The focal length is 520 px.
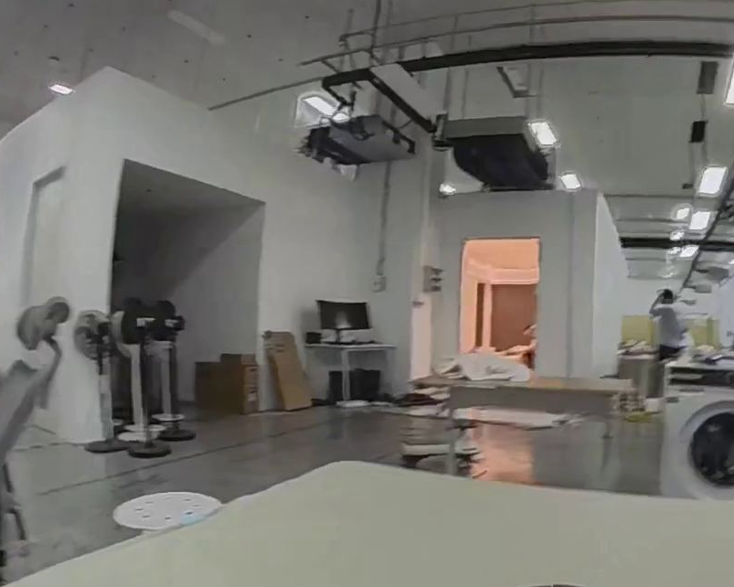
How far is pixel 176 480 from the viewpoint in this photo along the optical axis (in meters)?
3.177

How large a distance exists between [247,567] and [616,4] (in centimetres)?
712.7

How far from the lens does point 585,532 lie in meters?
0.827

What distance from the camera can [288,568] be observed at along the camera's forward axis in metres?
0.742

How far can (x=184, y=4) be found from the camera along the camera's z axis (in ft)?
22.161

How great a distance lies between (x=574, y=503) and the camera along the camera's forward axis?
99.1 centimetres

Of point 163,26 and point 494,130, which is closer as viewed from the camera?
point 494,130

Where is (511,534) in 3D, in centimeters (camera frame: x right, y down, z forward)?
(24.5, 44.1, 85.1)

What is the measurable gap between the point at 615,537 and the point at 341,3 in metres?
7.451

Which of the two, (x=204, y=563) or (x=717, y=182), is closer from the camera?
(x=204, y=563)

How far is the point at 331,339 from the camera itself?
644.7cm

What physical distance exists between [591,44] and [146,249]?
5.998 metres

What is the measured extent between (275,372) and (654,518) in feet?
17.524

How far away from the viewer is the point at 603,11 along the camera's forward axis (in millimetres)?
5680

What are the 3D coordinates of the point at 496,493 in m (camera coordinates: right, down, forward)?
(0.280, 0.456, 1.096)

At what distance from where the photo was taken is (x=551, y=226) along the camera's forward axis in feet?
23.199

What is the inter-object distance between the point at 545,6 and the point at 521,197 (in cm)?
277.3

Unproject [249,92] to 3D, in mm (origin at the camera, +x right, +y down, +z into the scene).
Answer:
(-2205, -3452, 8778)

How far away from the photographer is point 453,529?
0.895 meters

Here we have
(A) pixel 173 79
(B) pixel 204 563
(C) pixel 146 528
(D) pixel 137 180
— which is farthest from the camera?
(A) pixel 173 79

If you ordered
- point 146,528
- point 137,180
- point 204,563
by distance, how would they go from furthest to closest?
1. point 137,180
2. point 146,528
3. point 204,563

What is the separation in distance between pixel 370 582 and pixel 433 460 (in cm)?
292.8

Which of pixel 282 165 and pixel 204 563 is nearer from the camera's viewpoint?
pixel 204 563
